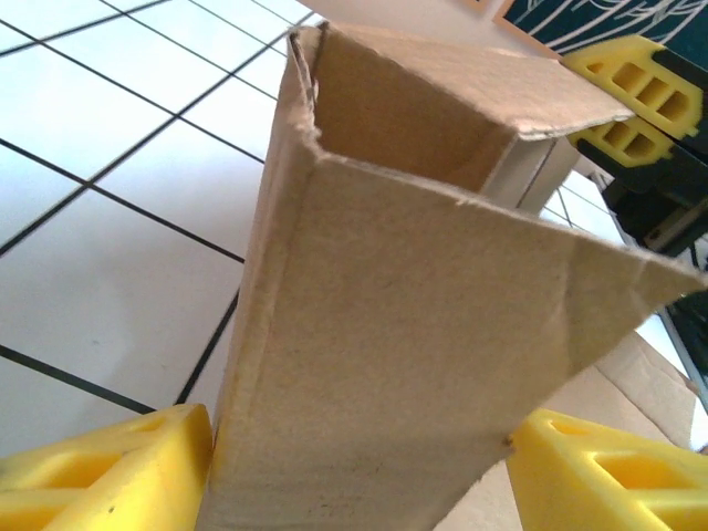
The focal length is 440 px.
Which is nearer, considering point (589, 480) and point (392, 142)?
point (589, 480)

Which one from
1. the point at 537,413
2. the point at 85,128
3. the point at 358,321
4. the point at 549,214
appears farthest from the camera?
the point at 549,214

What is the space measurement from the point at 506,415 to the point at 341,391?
0.034 metres

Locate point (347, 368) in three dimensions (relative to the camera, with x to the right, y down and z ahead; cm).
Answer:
(-0.1, 1.6, 6.9)

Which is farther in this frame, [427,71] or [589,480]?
[427,71]

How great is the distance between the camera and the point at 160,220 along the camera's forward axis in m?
0.245

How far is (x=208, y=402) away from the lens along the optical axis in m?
0.191

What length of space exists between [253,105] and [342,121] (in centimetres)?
30.7

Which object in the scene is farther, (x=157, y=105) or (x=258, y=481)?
(x=157, y=105)

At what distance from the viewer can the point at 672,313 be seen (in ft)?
1.563

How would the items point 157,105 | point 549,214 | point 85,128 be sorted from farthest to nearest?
point 549,214
point 157,105
point 85,128

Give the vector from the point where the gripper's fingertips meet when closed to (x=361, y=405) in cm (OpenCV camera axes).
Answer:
(0.0, -1.1, -1.8)

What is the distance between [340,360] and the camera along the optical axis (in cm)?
6.7

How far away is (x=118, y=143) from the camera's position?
0.268m

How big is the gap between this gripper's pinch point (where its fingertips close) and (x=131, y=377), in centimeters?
13.0

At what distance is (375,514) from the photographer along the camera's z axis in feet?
0.333

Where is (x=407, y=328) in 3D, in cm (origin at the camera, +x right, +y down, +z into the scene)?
(0.8, 0.9, 6.5)

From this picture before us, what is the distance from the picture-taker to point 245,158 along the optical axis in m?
0.316

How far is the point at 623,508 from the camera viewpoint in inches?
2.23

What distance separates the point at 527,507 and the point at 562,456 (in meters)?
0.021

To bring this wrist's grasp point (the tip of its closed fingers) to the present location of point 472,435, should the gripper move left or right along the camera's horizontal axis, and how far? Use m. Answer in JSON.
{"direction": "right", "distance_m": 0.022}

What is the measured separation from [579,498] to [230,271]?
0.682 ft

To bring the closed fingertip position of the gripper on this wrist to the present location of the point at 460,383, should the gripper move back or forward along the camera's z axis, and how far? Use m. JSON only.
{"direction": "back", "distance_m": 0.019}

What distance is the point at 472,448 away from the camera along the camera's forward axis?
89 mm

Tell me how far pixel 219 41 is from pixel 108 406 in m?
0.368

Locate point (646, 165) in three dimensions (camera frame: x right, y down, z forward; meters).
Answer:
(0.135, -0.047, 0.198)

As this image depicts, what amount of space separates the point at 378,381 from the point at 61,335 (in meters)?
0.167
